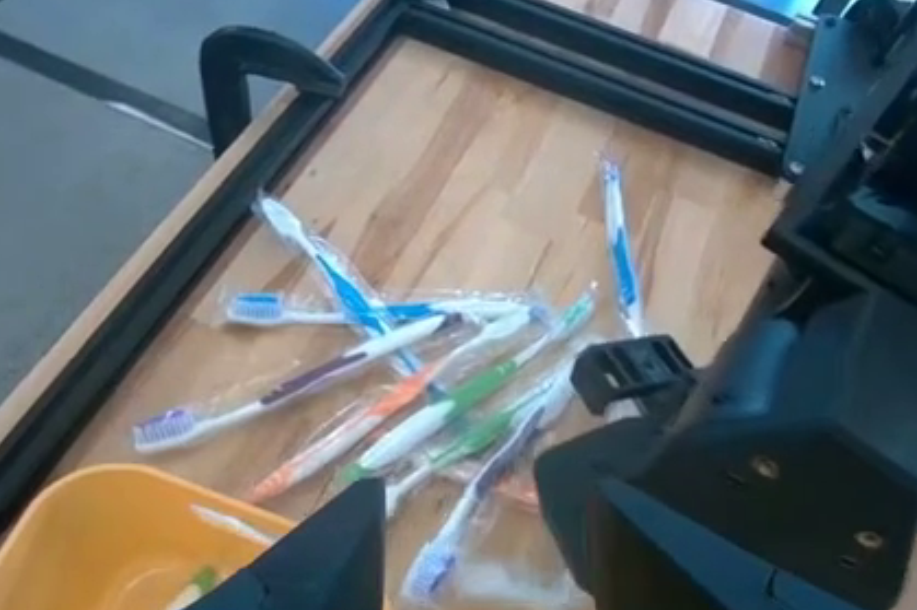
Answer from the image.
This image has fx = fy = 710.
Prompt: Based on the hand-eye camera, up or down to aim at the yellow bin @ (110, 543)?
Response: down

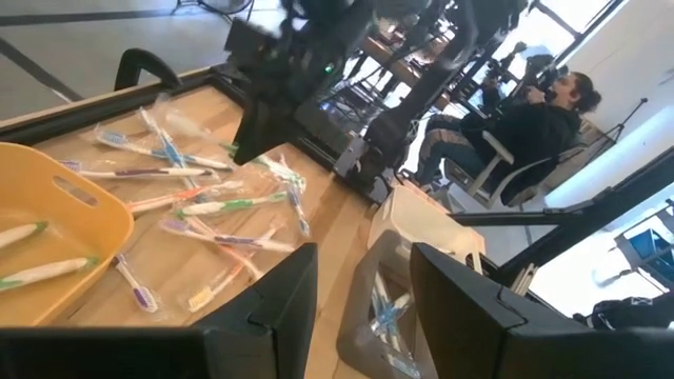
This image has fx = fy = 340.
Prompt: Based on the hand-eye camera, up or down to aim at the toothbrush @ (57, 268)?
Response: down

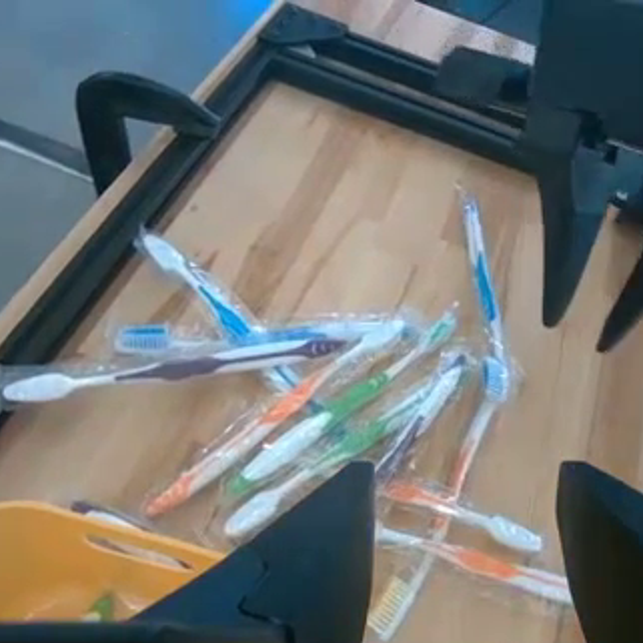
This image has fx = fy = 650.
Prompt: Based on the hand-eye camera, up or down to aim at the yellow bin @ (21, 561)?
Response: down

